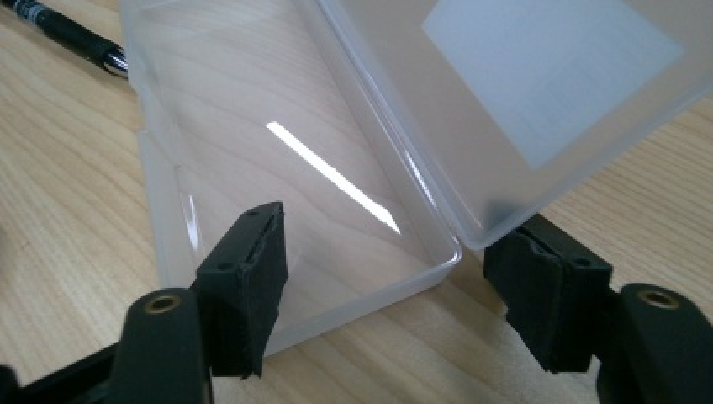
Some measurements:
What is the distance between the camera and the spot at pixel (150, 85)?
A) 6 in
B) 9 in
A) 6 in

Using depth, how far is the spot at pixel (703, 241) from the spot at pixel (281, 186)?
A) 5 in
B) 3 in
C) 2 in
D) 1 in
A) 5 in

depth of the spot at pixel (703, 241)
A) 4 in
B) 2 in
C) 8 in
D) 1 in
A) 4 in

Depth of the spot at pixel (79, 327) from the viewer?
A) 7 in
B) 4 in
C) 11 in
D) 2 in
B) 4 in

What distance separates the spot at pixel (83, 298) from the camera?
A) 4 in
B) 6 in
A) 4 in

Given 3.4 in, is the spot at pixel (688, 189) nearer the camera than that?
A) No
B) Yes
A) No

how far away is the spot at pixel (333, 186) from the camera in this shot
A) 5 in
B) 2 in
A) 5 in

